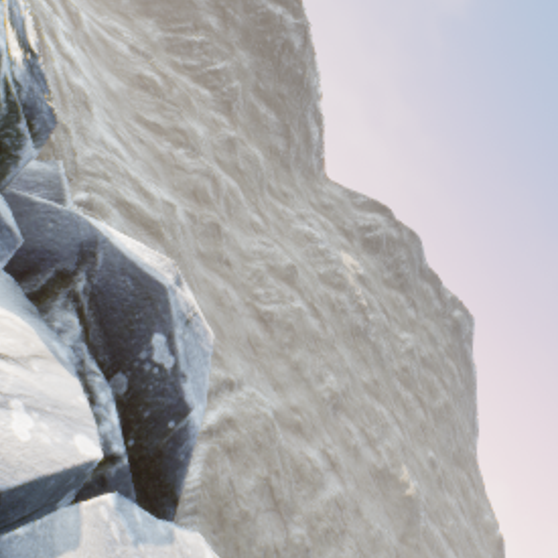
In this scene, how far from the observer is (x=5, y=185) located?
48.9 ft

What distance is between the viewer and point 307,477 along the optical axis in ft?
154

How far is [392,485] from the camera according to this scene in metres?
64.6

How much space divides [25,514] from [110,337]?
18.9ft

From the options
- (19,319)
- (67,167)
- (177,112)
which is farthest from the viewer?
(177,112)

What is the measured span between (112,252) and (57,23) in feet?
116

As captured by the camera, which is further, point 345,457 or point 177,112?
point 177,112

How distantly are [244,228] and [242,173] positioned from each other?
998 cm

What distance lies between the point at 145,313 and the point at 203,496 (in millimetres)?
18412

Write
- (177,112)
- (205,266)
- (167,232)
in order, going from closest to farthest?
(167,232) < (205,266) < (177,112)

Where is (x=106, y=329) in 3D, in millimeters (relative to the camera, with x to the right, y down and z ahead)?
(-3792, 950, 16655)

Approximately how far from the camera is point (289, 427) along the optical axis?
49314mm

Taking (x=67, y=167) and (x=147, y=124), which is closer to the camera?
(x=67, y=167)

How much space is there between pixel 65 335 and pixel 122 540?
4521mm

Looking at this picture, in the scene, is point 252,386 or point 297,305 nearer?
point 252,386

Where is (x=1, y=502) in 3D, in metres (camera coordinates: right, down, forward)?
(-3.42, 2.70, 10.08)

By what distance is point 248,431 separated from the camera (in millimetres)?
41410

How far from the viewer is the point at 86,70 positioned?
1937 inches

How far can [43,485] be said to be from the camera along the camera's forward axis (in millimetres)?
10995

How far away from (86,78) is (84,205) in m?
17.8

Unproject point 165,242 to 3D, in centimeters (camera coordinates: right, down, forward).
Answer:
(-666, -266, 4255)

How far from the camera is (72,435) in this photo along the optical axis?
12.2 meters

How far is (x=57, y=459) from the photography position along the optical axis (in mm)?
11323
